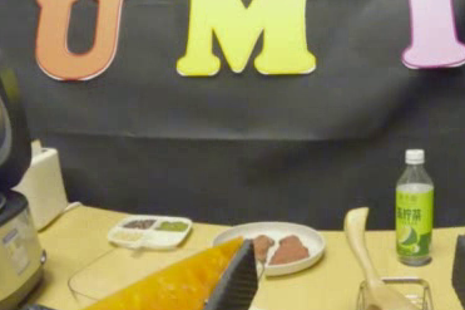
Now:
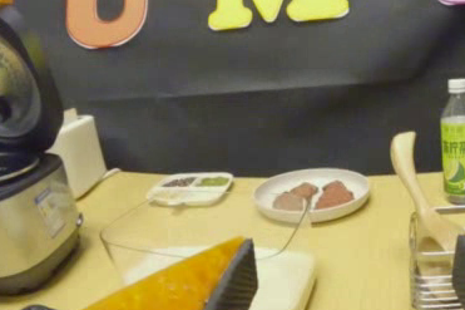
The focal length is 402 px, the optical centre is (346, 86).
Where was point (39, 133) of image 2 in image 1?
[8, 169]
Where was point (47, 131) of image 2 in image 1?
[15, 168]
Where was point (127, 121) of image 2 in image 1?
[90, 157]
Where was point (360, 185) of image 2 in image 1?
[315, 241]
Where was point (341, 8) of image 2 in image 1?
[308, 64]
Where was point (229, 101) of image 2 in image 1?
[192, 146]
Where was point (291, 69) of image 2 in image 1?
[255, 121]
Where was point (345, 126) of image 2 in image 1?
[305, 179]
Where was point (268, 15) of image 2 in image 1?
[236, 66]
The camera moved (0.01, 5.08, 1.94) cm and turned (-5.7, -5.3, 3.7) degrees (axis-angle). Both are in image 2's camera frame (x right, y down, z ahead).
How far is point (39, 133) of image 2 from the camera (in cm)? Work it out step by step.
Match in image 1: (8, 169)
Lens distortion: too large to triangulate
Depth by eye ≈ 43.1 cm
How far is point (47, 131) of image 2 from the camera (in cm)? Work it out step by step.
Match in image 1: (15, 168)
Lens distortion: too large to triangulate
Depth by eye ≈ 43.5 cm
